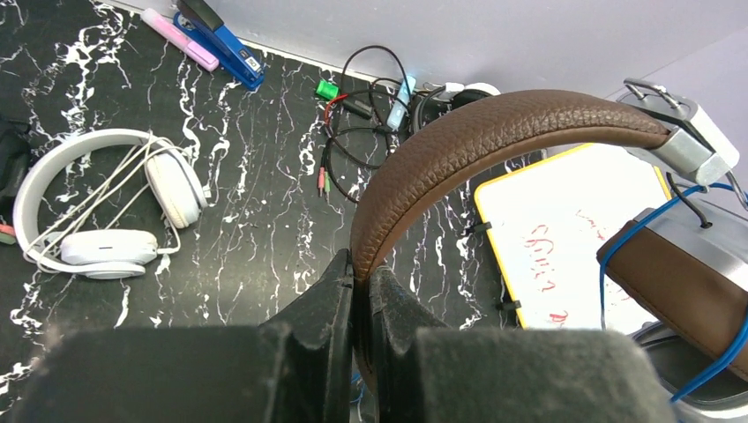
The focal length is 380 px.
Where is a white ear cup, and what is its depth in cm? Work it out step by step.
Position in the image: (175, 194)
Edges: (159, 154), (193, 222)
Apparent span = √((193 − 159)² + (222 − 154)²) = 76 px
Actual span ≈ 8.8 cm
Distance = focal length × actual span / apparent span = 380 × 8.8 / 76 = 44.0 cm
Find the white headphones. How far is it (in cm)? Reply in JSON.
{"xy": [108, 253], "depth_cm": 39.6}
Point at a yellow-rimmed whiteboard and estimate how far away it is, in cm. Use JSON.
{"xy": [557, 206], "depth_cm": 65.1}
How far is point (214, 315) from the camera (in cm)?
49.5
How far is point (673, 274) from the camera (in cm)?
14.6
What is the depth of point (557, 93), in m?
0.11
